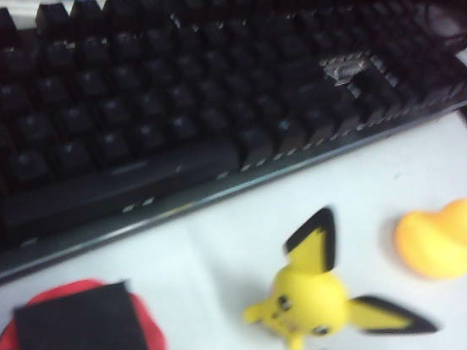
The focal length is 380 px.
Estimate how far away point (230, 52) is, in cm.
22.1
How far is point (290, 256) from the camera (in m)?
0.153
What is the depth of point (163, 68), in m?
0.199
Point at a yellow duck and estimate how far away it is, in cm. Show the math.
Location: (430, 238)
Edge pixels: (430, 213), (430, 277)
Apparent size = 277 - 213 = 64 px
Real size ~ 3.7 cm
Depth = focal length * real size / apparent size = 380 * 3.7 / 64 = 22.0 cm
